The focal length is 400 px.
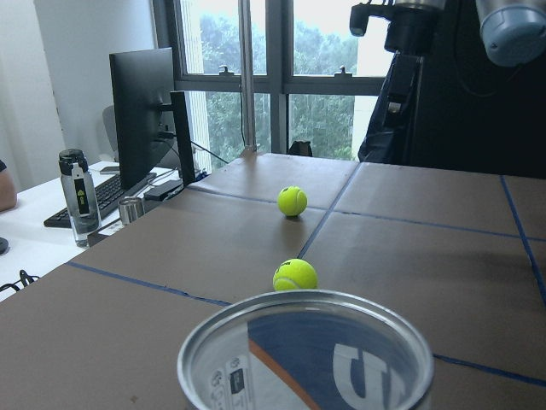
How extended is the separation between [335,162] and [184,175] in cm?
48.0

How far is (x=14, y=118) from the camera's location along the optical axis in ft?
7.044

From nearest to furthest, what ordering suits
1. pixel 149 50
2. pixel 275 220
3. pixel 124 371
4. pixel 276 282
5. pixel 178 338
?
1. pixel 124 371
2. pixel 178 338
3. pixel 276 282
4. pixel 275 220
5. pixel 149 50

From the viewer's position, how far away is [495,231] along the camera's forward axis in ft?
2.692

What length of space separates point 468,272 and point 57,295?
687mm

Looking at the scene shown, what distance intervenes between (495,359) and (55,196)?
1.302 m

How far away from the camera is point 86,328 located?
1.862 ft

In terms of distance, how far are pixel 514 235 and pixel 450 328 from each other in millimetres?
366

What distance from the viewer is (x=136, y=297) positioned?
0.632m

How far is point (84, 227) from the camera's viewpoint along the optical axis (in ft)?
3.154

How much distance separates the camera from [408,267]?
0.700 metres

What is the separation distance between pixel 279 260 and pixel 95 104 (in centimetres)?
196.6

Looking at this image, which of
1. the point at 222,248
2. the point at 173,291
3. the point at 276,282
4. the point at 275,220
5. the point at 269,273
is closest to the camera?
the point at 276,282

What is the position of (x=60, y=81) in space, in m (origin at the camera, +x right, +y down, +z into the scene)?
(-1.100, -0.651, 2.050)

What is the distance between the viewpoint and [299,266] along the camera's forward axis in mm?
593

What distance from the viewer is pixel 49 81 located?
1992 millimetres

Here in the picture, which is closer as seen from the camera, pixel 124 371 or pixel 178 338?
pixel 124 371

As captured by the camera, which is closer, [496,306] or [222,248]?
[496,306]

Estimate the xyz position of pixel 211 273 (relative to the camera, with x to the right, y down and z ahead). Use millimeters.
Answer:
(-109, 116, 695)

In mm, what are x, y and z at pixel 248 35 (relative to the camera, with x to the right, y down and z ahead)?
(-75, -523, 1209)

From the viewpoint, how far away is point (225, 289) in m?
0.648

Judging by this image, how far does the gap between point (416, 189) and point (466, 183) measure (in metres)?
0.152

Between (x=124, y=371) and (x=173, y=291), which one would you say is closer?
(x=124, y=371)
